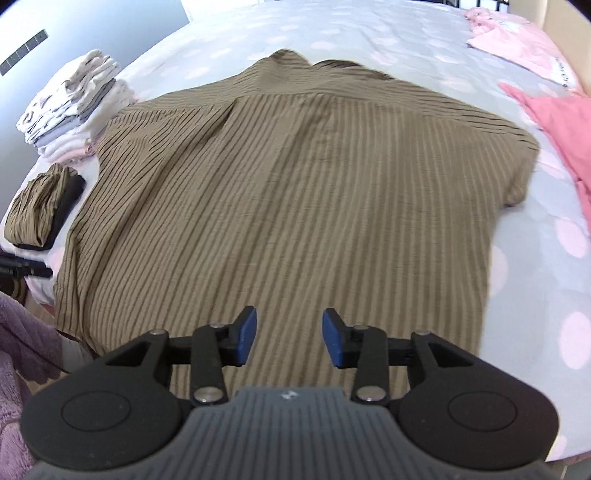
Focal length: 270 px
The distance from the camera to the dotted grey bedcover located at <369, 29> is 25.0 in.
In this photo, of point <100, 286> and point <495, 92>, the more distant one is point <495, 92>.
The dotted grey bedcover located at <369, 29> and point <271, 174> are 27.8 in apart.
